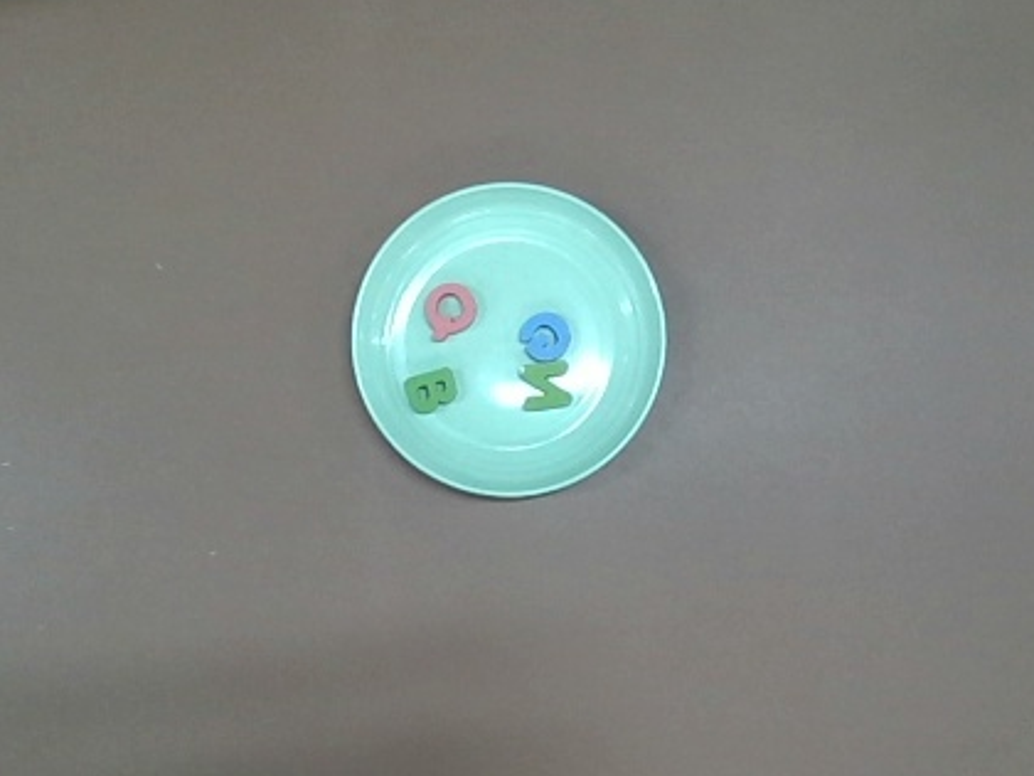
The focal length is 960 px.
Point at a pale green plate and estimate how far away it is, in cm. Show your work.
Location: (508, 402)
Edges: (508, 183), (508, 496)
Size in pixels = 496 - 183 = 313 px
Actual size ≈ 19.8 cm
Distance = focal length * actual size / size in pixels = 960 * 19.8 / 313 = 60.7 cm
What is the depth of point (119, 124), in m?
0.62
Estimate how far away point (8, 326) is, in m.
0.62
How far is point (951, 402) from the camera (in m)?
0.62
